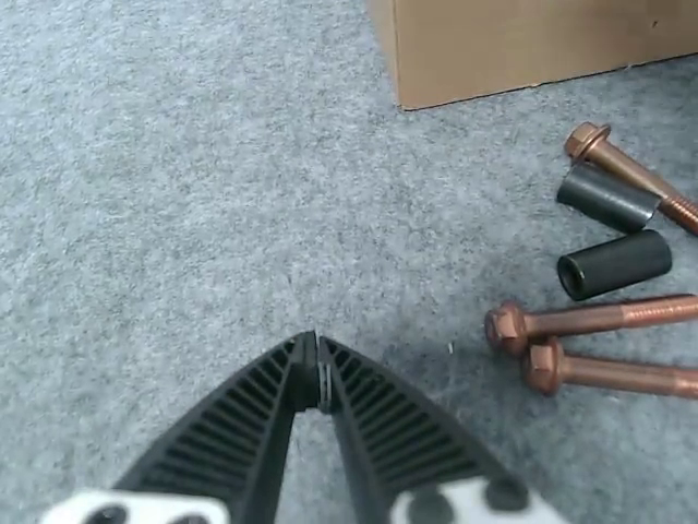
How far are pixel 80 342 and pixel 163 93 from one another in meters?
0.15

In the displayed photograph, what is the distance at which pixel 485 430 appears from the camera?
0.17 meters

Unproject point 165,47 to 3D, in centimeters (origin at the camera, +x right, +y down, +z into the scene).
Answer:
(-11.2, -13.2, 30.4)

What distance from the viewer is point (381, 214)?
0.22 metres

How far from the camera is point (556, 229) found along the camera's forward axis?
203 millimetres

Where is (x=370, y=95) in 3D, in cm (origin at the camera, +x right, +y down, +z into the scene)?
(1.2, -8.8, 25.8)

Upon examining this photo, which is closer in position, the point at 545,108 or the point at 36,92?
the point at 545,108

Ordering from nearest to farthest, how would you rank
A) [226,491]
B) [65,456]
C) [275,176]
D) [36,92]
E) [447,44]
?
[226,491] → [65,456] → [447,44] → [275,176] → [36,92]

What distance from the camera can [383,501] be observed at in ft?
0.25

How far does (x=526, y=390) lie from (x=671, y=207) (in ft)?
0.31

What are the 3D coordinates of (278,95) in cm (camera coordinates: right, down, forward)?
(-3.8, -9.1, 26.8)

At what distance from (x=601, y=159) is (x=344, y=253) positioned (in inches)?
4.49

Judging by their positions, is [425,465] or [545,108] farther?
[545,108]

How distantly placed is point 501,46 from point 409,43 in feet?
0.14

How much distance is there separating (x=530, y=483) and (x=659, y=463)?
41mm

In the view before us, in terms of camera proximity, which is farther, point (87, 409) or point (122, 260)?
point (122, 260)

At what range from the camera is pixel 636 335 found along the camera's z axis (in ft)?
0.58

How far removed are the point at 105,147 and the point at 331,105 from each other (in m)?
0.12

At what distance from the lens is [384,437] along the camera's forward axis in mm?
89

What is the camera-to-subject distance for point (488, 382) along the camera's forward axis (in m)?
0.17

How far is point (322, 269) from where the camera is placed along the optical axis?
0.21m

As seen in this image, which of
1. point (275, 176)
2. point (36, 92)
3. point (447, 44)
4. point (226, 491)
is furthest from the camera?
point (36, 92)

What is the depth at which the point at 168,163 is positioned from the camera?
252 mm
